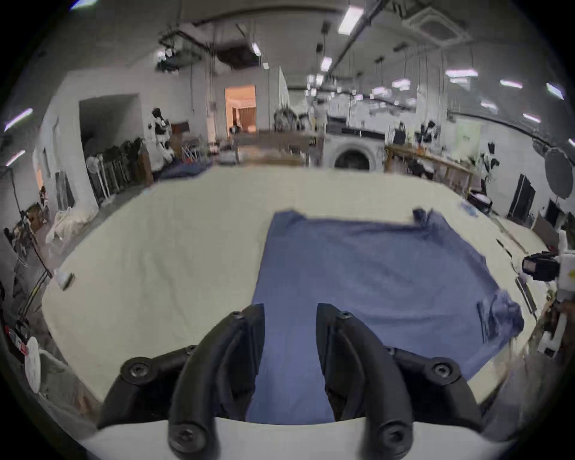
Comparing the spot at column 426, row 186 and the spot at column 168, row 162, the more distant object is the spot at column 168, row 162.
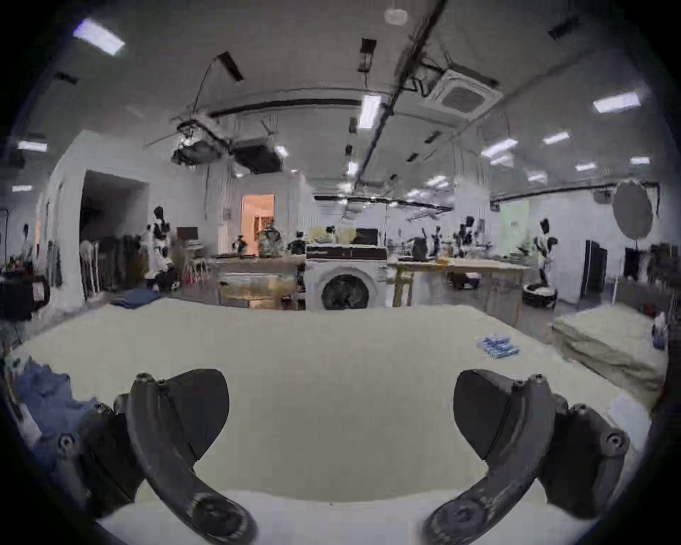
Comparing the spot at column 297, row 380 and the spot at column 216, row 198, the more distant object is the spot at column 216, row 198.
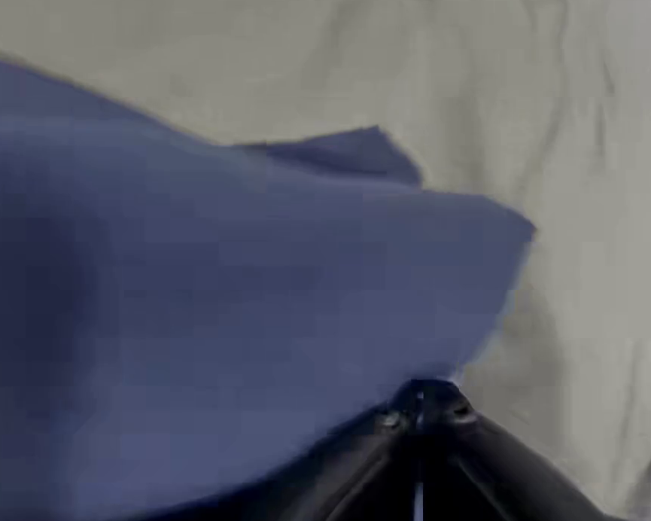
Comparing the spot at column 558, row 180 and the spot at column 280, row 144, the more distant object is the spot at column 558, row 180.
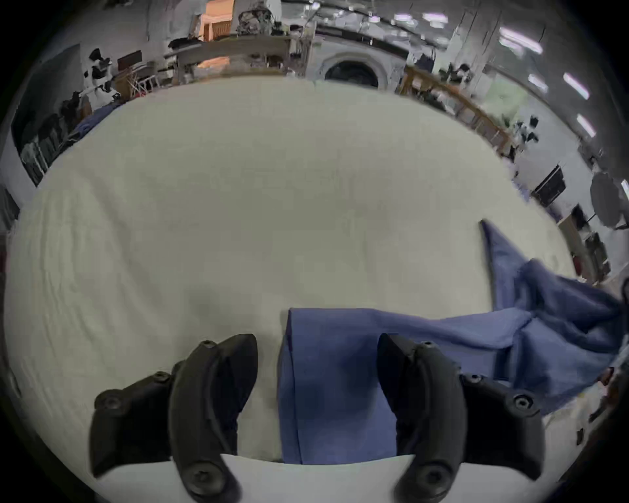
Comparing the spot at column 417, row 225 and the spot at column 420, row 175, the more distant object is the spot at column 420, row 175.
